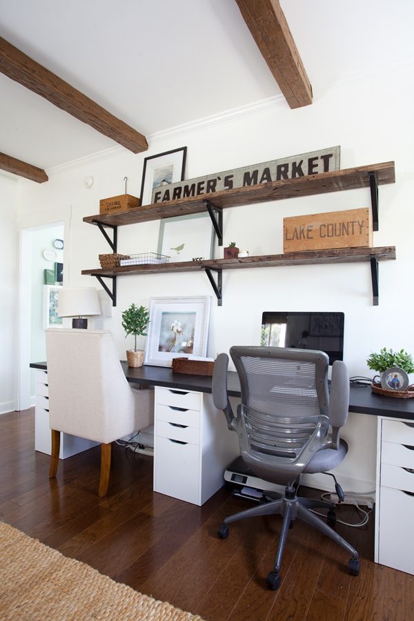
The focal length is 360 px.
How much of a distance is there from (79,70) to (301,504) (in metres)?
2.73

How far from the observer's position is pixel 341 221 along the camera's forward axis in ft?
6.23

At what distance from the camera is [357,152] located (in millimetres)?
2146

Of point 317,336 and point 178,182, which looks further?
point 178,182

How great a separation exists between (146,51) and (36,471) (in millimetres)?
2713

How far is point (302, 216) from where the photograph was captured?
6.53 ft

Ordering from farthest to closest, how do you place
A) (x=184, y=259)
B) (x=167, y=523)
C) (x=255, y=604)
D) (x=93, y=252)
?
1. (x=93, y=252)
2. (x=184, y=259)
3. (x=167, y=523)
4. (x=255, y=604)

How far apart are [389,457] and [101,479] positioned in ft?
5.18

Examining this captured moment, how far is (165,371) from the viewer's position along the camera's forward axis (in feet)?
8.21

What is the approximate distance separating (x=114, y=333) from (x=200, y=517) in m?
1.72

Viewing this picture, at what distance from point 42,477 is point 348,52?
3163 millimetres

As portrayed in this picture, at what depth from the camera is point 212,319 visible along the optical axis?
260 centimetres

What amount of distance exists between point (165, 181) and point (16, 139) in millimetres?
1412

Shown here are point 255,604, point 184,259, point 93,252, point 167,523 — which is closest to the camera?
point 255,604

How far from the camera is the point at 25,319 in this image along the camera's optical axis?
13.3 feet

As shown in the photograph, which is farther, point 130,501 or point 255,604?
point 130,501

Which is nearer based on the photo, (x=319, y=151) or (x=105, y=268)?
(x=319, y=151)

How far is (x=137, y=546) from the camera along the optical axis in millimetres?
1684

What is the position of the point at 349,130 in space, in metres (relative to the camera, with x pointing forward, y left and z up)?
(2.18, -0.86, 1.08)

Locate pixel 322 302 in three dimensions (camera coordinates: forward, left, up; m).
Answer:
(2.21, -0.71, 0.05)

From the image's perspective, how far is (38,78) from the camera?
215 centimetres

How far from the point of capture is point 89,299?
2.98 metres

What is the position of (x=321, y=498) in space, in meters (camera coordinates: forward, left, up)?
(2.15, -0.68, -1.12)
